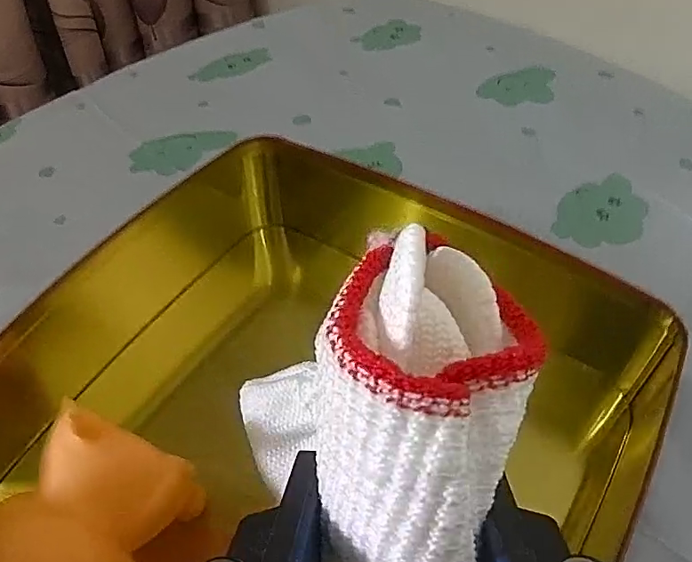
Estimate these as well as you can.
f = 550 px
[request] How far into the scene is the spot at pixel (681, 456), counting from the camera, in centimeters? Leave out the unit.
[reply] 16.2
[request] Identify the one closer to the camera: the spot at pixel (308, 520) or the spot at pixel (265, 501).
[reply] spot at pixel (308, 520)
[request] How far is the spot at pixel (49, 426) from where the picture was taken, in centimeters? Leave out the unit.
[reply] 17.5
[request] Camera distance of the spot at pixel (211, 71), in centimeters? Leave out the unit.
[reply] 38.6
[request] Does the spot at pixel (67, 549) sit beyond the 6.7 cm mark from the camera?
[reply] Yes
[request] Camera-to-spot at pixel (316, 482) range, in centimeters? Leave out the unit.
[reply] 10.0
